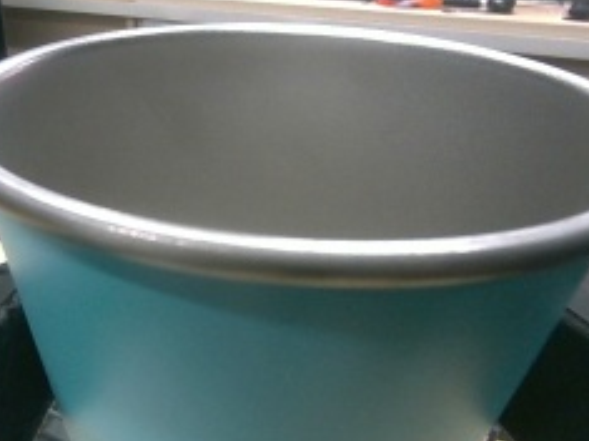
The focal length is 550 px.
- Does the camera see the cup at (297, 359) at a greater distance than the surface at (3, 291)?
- no
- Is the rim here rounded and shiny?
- Yes, it is.
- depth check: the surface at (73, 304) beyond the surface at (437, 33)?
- no
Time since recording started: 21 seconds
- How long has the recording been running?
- 21 seconds
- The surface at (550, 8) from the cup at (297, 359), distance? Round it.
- Just about 178 cm.
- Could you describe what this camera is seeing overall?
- A round, teal container with a shiny silver rim and a plain grey interior fills most of the view. Dark shapes flank it in the lower corners, and a pale shelf or counter with a few blurry orange and black items runs along the top.
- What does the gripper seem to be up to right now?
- Holding or approaching a container
